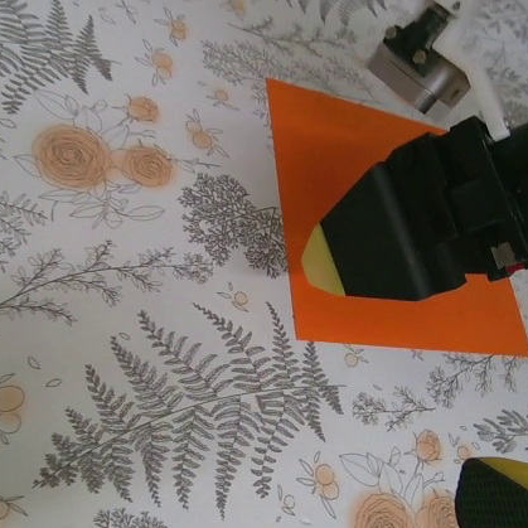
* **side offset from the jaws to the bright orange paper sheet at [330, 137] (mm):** right by 83
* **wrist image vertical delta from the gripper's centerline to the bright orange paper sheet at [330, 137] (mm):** up by 26
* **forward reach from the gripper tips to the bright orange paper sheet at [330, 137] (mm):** 288
